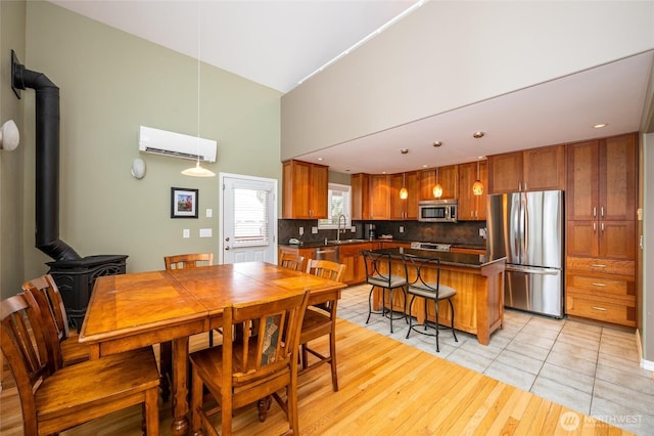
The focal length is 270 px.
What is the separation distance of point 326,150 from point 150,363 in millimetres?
3497

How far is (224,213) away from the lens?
4.30m

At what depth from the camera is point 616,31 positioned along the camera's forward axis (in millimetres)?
1822

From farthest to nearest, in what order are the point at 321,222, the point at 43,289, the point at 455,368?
the point at 321,222
the point at 455,368
the point at 43,289

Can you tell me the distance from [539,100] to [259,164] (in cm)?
388

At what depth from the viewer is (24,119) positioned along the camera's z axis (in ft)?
9.37

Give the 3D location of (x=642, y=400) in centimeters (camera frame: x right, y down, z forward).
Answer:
(237, 137, 200)

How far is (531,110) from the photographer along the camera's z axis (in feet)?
8.64

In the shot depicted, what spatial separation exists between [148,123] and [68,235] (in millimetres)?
1671

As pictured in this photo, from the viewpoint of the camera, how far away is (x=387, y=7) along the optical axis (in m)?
3.16

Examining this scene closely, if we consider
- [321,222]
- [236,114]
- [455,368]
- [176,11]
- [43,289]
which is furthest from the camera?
[321,222]

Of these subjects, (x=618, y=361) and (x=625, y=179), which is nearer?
(x=618, y=361)

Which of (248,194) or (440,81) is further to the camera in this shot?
(248,194)

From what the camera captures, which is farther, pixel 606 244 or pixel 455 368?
pixel 606 244

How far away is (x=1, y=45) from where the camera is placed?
2303 mm

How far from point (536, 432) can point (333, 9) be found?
168 inches

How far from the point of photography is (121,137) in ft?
11.2

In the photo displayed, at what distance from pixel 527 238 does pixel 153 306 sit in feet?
15.0

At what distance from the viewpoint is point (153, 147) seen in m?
3.49

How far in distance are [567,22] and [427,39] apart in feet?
3.73

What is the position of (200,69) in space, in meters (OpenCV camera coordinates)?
(-1.91, -2.25, 4.04)

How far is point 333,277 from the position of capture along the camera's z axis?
2369 mm

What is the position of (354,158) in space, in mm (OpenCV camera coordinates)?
(479, -1058, 4723)
